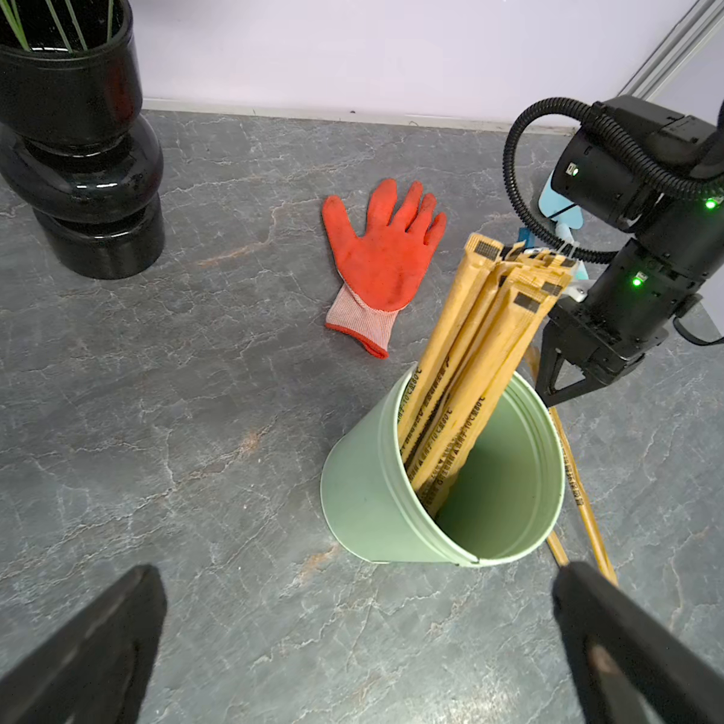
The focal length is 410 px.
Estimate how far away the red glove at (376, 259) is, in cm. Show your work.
Actual span ≈ 10.7 cm
Edges: (329, 237), (421, 280)
Span in pixels = sqrt((421 - 329)^2 + (280 - 237)^2) = 102 px
Distance from the camera = focal length * actual span / span in pixels = 410 * 10.7 / 102 = 43.0 cm
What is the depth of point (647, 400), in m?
0.49
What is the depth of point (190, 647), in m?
0.27
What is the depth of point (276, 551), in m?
0.31
